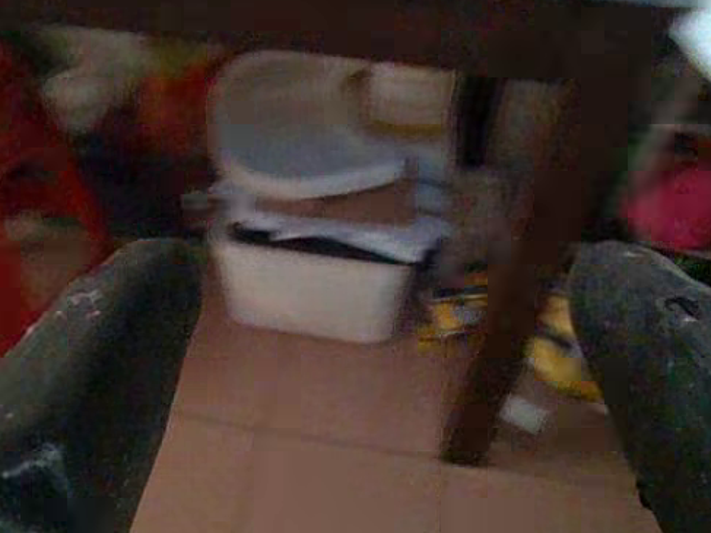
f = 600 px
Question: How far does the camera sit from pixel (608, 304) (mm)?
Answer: 89 mm.

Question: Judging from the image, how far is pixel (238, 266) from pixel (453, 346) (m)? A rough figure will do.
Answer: 0.38 m.

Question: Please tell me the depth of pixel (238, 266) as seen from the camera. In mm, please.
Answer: 891 mm.

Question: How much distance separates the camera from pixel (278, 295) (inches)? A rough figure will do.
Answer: 36 in.

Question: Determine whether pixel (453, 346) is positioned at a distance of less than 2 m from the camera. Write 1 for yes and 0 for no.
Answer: 1

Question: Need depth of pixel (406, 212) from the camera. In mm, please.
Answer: 870 mm.

